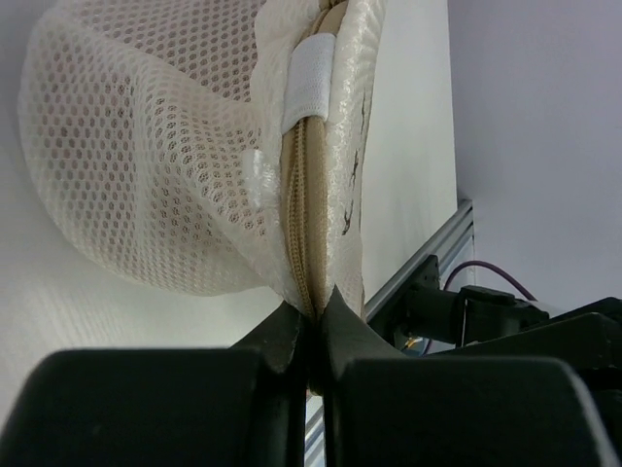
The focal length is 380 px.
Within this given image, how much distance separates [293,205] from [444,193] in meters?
0.528

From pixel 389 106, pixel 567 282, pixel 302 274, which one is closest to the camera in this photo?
pixel 302 274

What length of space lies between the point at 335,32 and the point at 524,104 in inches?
22.81

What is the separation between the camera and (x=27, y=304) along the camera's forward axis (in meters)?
0.168

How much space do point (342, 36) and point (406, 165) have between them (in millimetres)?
371

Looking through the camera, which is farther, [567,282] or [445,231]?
[567,282]

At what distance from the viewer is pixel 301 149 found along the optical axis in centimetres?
10.4

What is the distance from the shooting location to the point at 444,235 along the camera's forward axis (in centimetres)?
59.6

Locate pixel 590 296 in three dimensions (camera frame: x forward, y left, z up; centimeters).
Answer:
(65.6, -47.7, -10.6)

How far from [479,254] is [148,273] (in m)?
0.684

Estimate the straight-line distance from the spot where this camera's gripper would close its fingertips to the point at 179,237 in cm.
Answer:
6.3

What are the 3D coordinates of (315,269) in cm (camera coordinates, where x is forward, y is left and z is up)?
(10.3, 0.0, -0.9)

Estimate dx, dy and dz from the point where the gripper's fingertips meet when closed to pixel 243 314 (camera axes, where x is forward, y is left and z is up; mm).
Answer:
(124, 51, -38)

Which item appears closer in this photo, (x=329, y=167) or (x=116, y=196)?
(x=329, y=167)

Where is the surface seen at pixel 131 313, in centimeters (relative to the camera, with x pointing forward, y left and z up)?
(20.7, 10.1, -4.3)

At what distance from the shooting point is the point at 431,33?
0.500 m

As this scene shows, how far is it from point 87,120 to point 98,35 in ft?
0.121

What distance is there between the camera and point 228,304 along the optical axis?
0.262m

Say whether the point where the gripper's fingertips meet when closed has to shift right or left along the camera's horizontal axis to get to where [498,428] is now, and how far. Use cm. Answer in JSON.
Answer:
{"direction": "right", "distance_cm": 1.6}

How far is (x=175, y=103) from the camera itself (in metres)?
0.151

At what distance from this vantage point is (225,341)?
262mm

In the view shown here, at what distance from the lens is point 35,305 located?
171 mm

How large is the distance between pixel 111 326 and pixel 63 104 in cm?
11.0

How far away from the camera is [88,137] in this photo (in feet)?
0.525

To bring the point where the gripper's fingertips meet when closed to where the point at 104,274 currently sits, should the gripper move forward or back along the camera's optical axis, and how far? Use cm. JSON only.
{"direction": "forward", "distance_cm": 4.5}

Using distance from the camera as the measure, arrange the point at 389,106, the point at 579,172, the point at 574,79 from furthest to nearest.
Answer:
the point at 579,172 > the point at 574,79 > the point at 389,106

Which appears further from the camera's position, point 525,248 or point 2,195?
point 525,248
